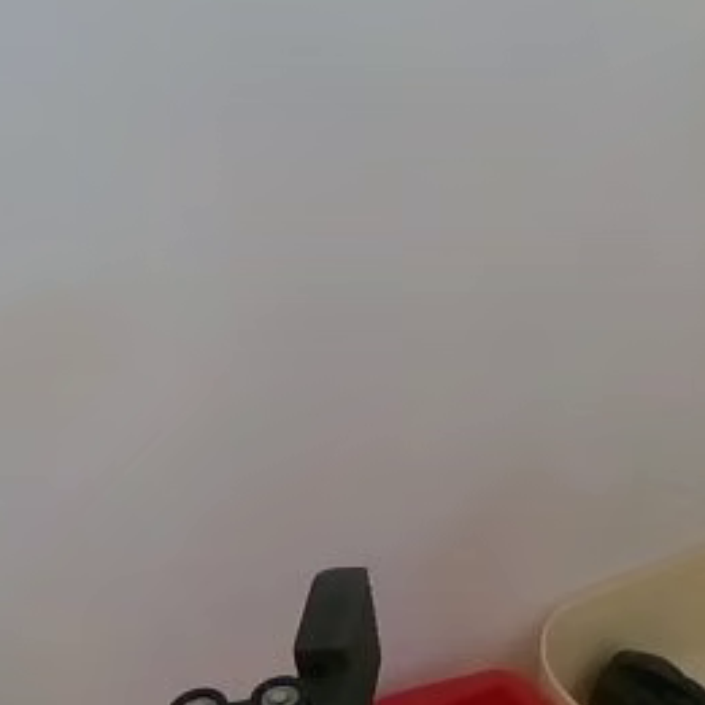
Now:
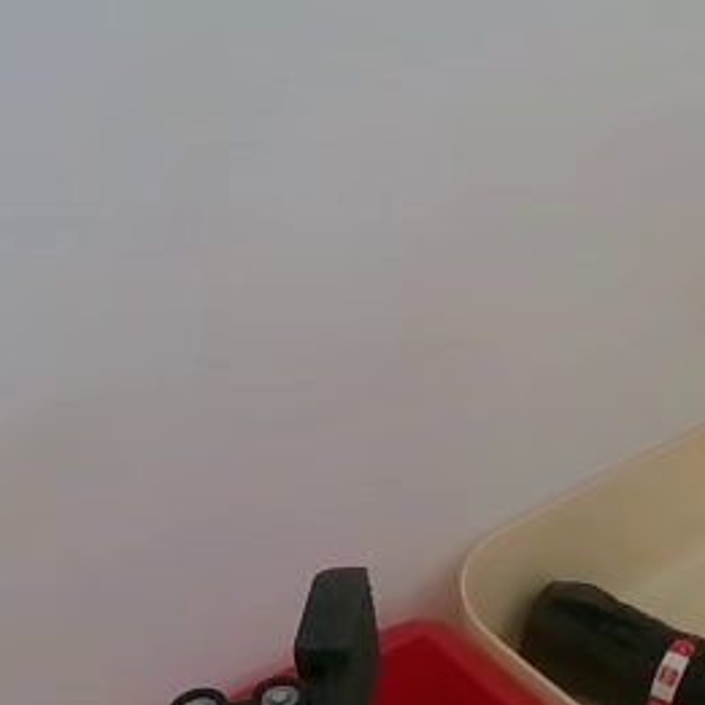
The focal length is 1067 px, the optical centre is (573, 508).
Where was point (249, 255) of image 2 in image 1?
[406, 339]
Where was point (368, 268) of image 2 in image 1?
[502, 357]
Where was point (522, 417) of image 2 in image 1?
[616, 497]
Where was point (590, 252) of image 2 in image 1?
[695, 357]
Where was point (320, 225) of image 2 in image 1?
[467, 318]
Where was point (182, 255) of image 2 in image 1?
[352, 335]
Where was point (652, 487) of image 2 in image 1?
out of view
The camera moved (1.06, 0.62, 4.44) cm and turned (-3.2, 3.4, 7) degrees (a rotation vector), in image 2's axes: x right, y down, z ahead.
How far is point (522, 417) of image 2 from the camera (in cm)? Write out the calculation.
In image 1: (616, 497)
Lens distortion: small
With the camera's turn undone = (616, 497) rotated by (3.2, -3.4, -7) degrees = (548, 436)
Shift in x = 548 - 522 = 26 px
Pixels from centre = 548 - 573 = -25 px
Depth = (focal length * move right - pixels from centre * move ahead) / shift = (1067 * 1.06 - (-25) * 4.44) / 26 = (1131.02 - (-111)) / 26 = 1242.02 / 26 = 47.8 cm
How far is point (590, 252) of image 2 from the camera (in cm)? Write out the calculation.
In image 1: (695, 357)
Lens distortion: small
With the camera's turn undone = (695, 357) rotated by (3.2, -3.4, -7) degrees = (609, 287)
Shift in y = 287 - 252 = 35 px
Pixels from centre = 287 - 508 = -221 px
Depth = (focal length * move down - pixels from centre * move ahead) / shift = (1067 * 0.62 - (-221) * 4.44) / 35 = (661.54 - (-981.24)) / 35 = 1642.78 / 35 = 46.9 cm
